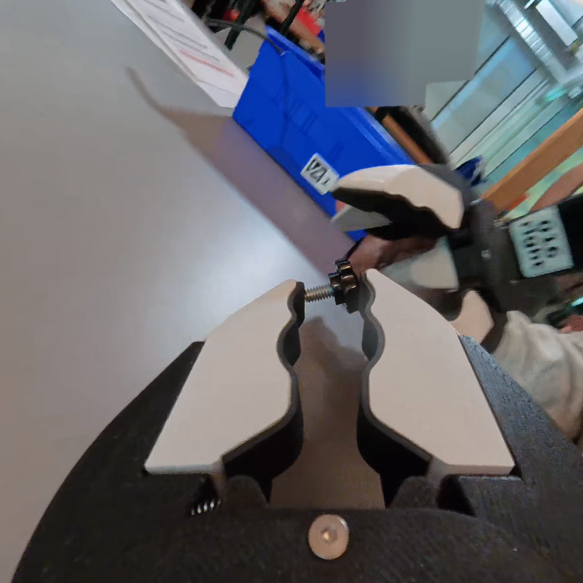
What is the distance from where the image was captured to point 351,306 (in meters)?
0.139

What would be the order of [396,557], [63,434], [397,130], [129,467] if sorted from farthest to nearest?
[397,130] → [63,434] → [129,467] → [396,557]

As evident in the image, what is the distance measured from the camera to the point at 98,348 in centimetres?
15.6

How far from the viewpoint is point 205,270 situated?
23.2 cm

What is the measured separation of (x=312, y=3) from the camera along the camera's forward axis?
409.3cm

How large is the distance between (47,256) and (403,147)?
1.710 metres

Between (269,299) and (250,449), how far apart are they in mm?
55

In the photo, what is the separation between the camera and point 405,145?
1551 mm

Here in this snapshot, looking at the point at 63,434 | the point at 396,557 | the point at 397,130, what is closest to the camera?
the point at 396,557

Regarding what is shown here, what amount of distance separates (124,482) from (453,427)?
0.208ft

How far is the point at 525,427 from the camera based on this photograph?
0.063 m

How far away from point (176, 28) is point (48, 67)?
358 millimetres

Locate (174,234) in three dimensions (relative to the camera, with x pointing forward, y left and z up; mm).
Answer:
(236, 73, 37)

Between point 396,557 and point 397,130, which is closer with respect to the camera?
point 396,557

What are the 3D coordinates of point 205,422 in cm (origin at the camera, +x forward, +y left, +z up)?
(7.3, 1.7, -2.8)

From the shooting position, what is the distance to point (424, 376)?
0.078m

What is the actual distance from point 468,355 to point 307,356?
160 millimetres

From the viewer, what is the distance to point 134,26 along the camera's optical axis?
0.436 meters

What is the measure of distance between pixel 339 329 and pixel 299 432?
212 mm

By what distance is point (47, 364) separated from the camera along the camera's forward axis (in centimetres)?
14.1

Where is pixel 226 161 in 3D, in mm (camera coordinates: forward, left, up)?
(357, 60, 129)

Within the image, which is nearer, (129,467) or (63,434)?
(129,467)
